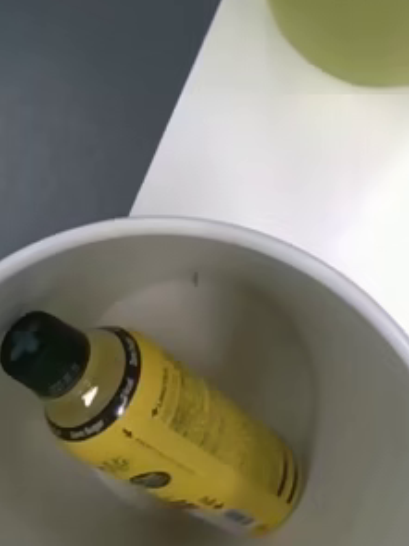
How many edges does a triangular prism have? A triangular prism has nine edges.
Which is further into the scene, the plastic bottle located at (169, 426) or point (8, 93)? Point (8, 93)
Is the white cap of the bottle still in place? The cap is in place, but it is black or very dark rather than white.
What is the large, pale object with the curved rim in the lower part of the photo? It is a round, open container.
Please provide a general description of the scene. A yellow bottle with a dark cap lies on its side inside a pale, round, open container. Behind the container are a bright white surface and a dark grey area. Part of a rounded olive-green object is visible at the upper right.
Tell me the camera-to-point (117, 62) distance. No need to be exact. 47 cm
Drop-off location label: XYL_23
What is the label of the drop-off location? XYL_23
